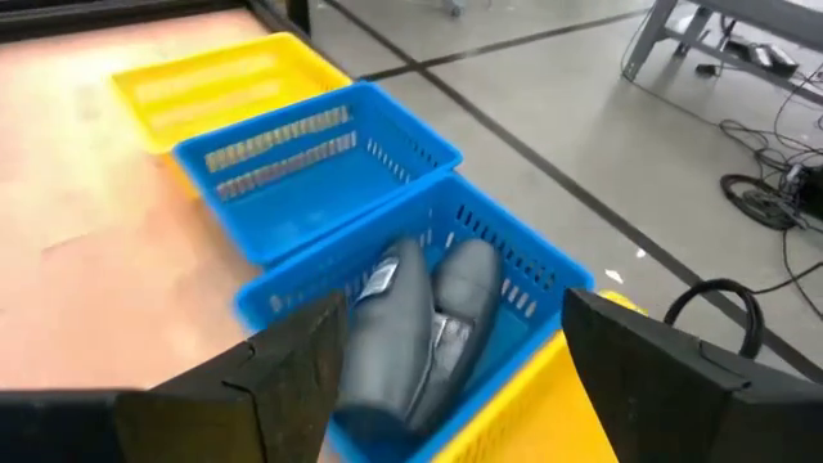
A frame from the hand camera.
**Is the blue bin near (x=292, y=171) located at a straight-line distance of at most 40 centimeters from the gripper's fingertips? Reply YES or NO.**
YES.

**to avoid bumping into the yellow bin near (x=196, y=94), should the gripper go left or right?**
Right.

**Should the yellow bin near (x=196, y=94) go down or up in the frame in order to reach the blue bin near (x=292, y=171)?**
Down.

